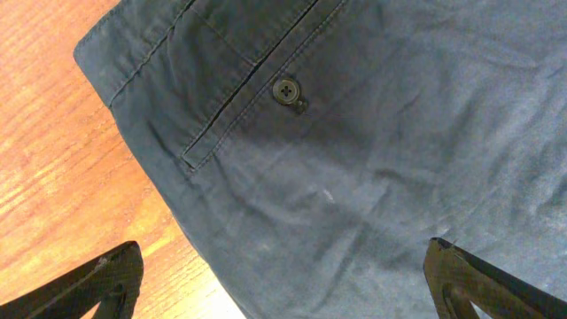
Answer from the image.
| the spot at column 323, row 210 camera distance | 16.6 centimetres |
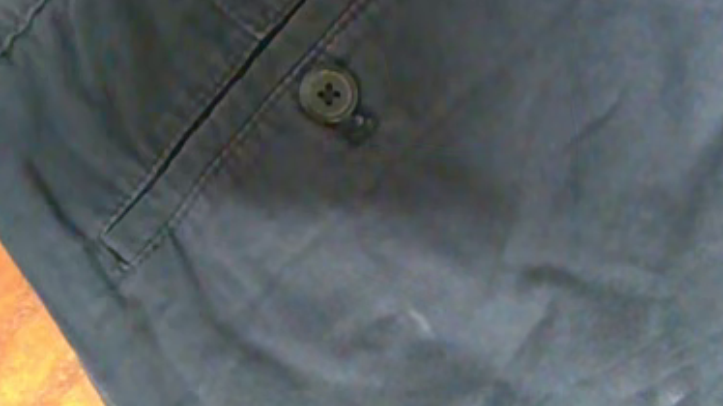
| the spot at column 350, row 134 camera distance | 16.6 centimetres |
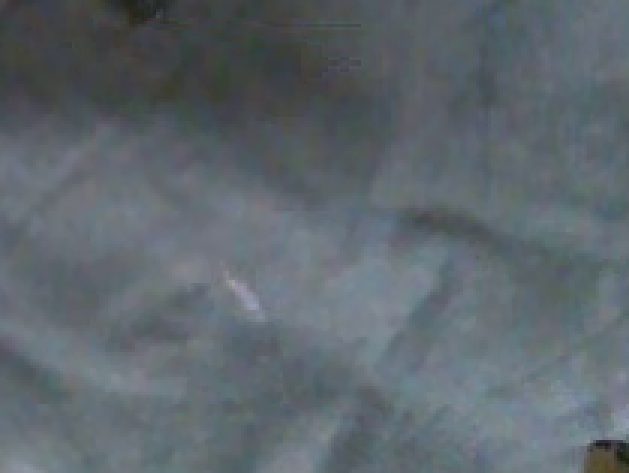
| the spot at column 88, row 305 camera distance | 16.5 centimetres |
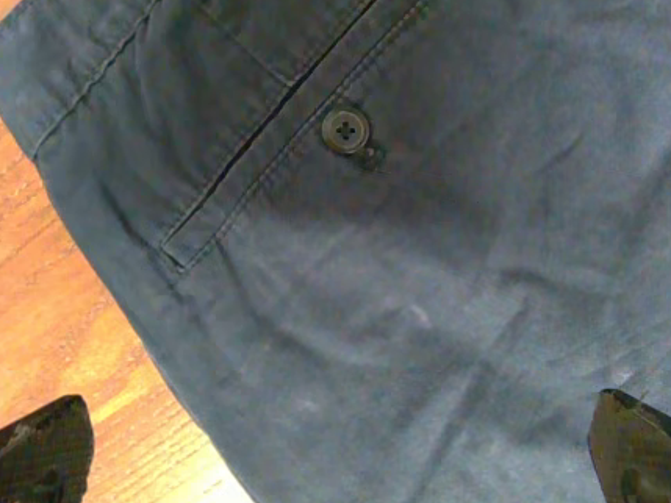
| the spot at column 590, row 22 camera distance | 15.4 centimetres |
